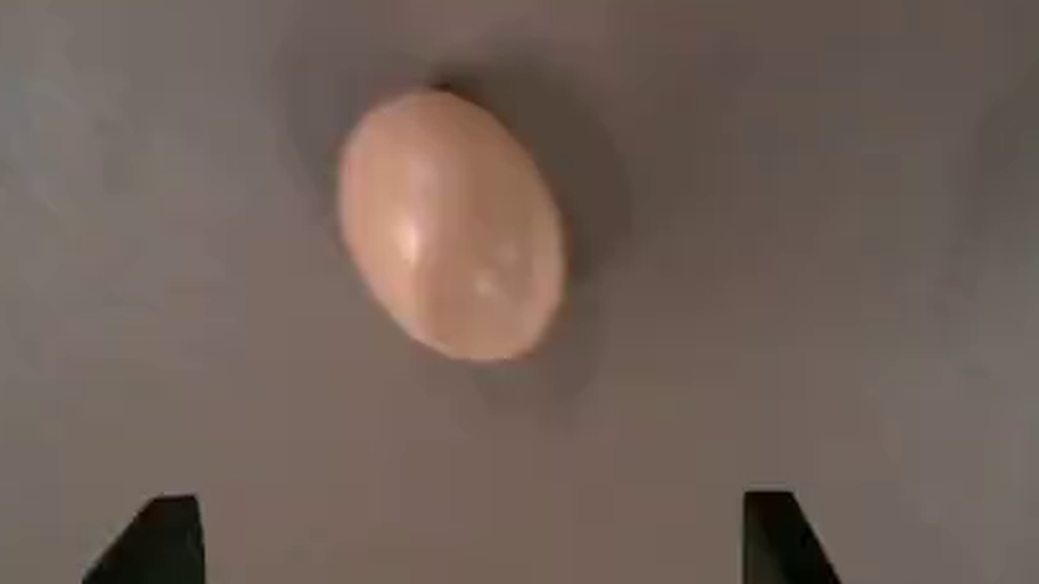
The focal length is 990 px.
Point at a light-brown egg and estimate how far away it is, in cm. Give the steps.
Pixel: (449, 219)
Opposite edges: (390, 101), (517, 355)
Size in pixels = sqrt((517 - 390)**2 + (355 - 101)**2) = 284 px
Physical size ~ 6.0 cm
Depth = focal length * physical size / size in pixels = 990 * 6.0 / 284 = 20.9 cm
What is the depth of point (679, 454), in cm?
24.0
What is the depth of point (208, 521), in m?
0.248
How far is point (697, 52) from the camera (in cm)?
21.9
